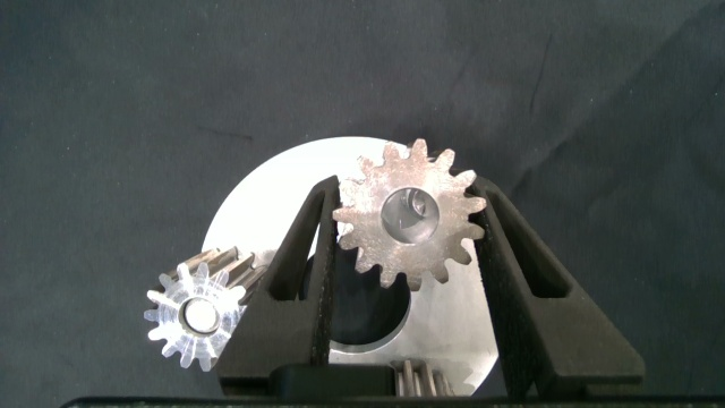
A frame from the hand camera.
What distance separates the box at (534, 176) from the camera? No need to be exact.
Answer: No box in view.
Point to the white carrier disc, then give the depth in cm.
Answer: (278, 186), 15 cm
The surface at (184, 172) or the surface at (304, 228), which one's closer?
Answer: The surface at (304, 228).
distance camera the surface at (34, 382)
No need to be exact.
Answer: 18 cm.
